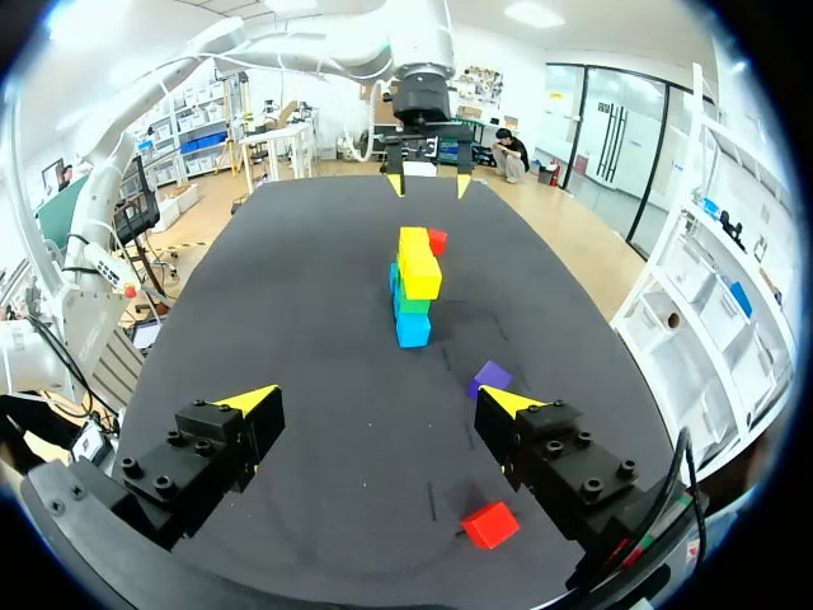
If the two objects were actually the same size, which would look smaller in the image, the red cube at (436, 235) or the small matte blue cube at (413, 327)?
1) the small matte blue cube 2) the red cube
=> 2
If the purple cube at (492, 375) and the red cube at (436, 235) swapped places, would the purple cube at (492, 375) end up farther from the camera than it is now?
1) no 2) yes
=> 2
